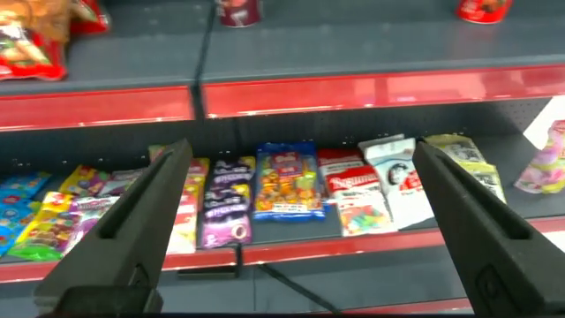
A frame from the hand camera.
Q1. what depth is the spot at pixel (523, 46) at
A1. 38.2 cm

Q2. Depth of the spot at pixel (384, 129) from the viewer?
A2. 82.0 cm

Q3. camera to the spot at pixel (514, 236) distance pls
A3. 8.0 cm

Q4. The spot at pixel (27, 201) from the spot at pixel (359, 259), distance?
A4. 99.9 cm

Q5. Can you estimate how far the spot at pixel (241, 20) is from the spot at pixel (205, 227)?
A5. 43.7 cm

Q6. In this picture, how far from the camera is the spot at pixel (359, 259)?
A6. 101.8 cm

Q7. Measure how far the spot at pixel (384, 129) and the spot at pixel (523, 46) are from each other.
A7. 44.3 cm

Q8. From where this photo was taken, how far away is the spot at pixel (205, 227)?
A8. 65.6 cm

